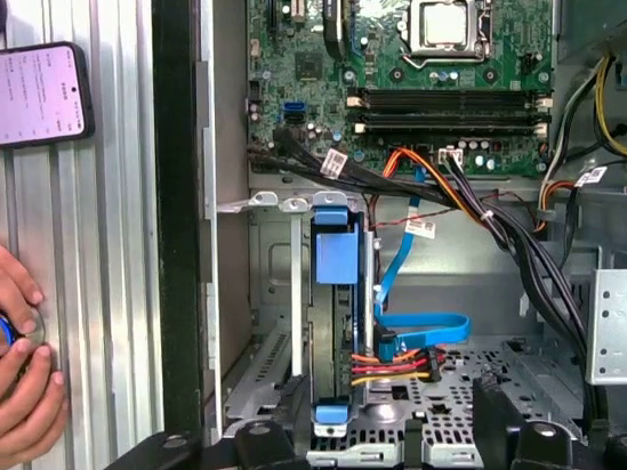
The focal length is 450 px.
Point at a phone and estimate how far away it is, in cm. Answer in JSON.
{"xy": [43, 78], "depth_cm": 36.7}
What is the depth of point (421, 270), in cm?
39.3
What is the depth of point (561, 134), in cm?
36.1
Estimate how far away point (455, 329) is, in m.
0.254
